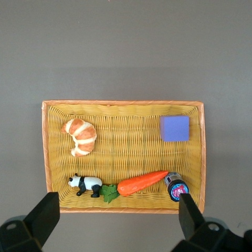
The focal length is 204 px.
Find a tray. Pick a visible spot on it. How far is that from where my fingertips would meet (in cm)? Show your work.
Where the fingertips would meet: pixel (119, 205), depth ≈ 16.4 cm
Tray: pixel (125, 147), depth ≈ 56.0 cm
Ahead = object depth - fingertip depth = 56.0 - 16.4 = 39.6 cm
Right of the fingertips ≈ -0.8 cm
Down from the fingertips ≈ -1.0 cm
Straight-line distance = √(ahead² + right² + down²) = √(39.6² + (-0.8)² + (-1.0)²) = 39.6 cm
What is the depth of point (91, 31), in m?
0.541
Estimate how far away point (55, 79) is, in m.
0.549
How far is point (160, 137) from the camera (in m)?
0.536
